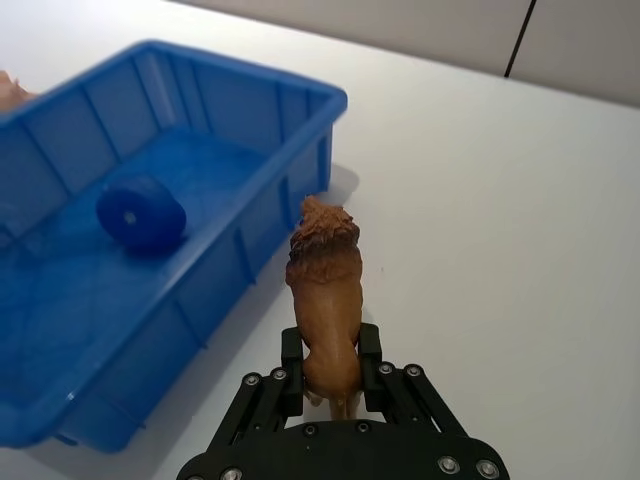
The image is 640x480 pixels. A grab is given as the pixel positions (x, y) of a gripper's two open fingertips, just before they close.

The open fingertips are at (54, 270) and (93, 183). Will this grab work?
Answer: No

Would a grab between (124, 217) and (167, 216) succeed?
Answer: No

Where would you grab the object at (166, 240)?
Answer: [[87, 219], [205, 214]]

